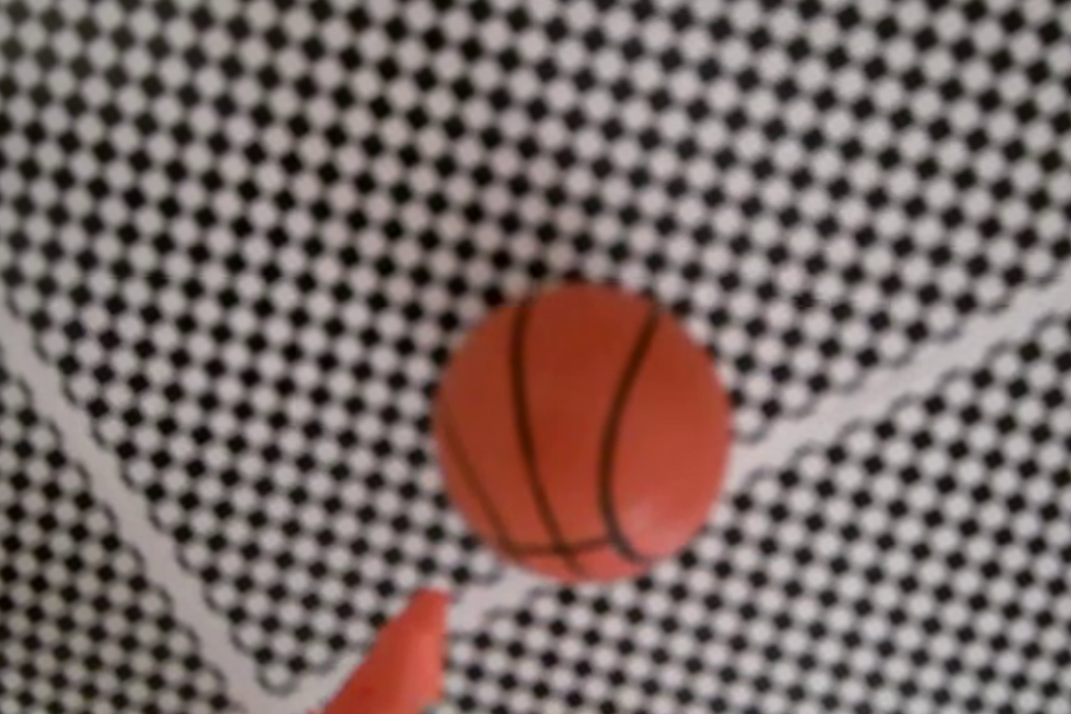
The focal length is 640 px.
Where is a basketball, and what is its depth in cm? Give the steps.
Location: (584, 415)
Edge pixels: (534, 297), (634, 573)
Apparent span = sqrt((634 - 534)^2 + (573 - 297)^2) = 294 px
Actual span ≈ 5.4 cm
Distance from the camera = focal length * actual span / apparent span = 640 * 5.4 / 294 = 11.8 cm
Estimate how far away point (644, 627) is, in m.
0.18
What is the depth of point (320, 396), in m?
0.18
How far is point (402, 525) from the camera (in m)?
0.18
